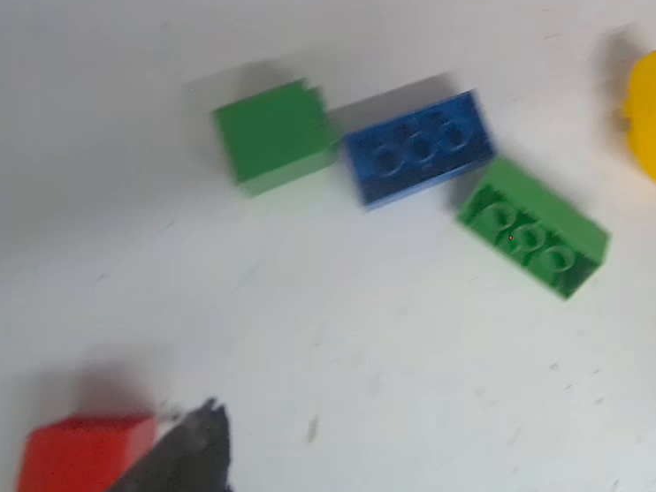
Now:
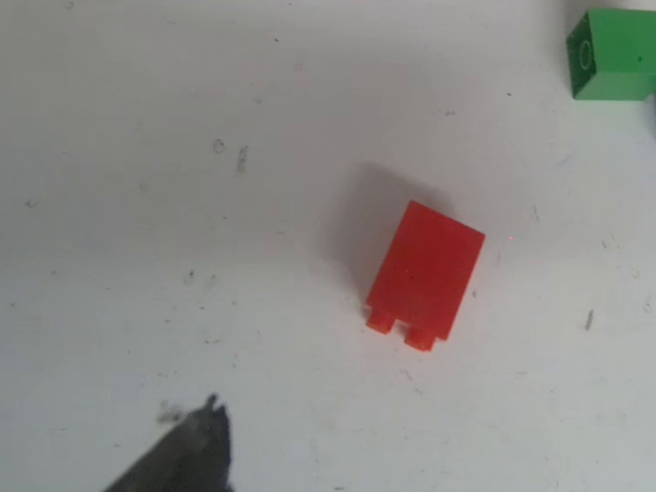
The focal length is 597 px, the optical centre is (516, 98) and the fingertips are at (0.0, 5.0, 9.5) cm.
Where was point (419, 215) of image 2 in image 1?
[43, 441]
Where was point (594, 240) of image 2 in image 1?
[303, 342]
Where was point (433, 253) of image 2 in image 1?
[68, 473]
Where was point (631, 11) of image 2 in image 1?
[265, 94]
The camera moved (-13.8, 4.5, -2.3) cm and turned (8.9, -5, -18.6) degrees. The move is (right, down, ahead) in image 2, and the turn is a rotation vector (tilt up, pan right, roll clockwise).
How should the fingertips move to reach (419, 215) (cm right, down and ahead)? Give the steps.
In image 1: (43, 441)
Lens distortion: small
With the camera's turn undone = (43, 441) rotated by (-8.9, 5, 18.6) degrees = (-10, 373)
Shift in x = -10 - 419 = -429 px
Pixels from centre = -10 - 516 = -526 px
Depth = (focal length * move right - pixels from centre * move ahead) / shift = (597 * (-13.8) - (-526) * (-2.3)) / (-429) = (-8238.6 - 1209.8) / (-429) = -9448.4 / (-429) = 22.0 cm
Right of the camera ≈ -3.6 cm
Down from the camera ≈ 4.1 cm
From the fingertips = (right, down, depth) - fingertips = (-3.6, 4.1, 22.0) - (0.0, 5.0, 9.5) = (-3.6, -0.9, 12.5) cm
If I closed now, would that point be between the fingertips? no
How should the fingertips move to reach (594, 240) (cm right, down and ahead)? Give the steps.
In image 1: (303, 342)
Lens distortion: small
With the camera's turn undone = (303, 342) rotated by (-8.9, 5, 18.6) degrees = (264, 368)
Shift in x = 264 - 594 = -330 px
Pixels from centre = 264 - 516 = -252 px
Depth = (focal length * move right - pixels from centre * move ahead) / shift = (597 * (-13.8) - (-252) * (-2.3)) / (-330) = (-8238.6 - 579.6) / (-330) = -8818.2 / (-330) = 26.7 cm
Right of the camera ≈ 3.5 cm
Down from the camera ≈ 6.0 cm
From the fingertips = (right, down, depth) - fingertips = (3.5, 6.0, 26.7) - (0.0, 5.0, 9.5) = (3.5, 1.0, 17.2) cm
If I closed now, would that point be between the fingertips? no
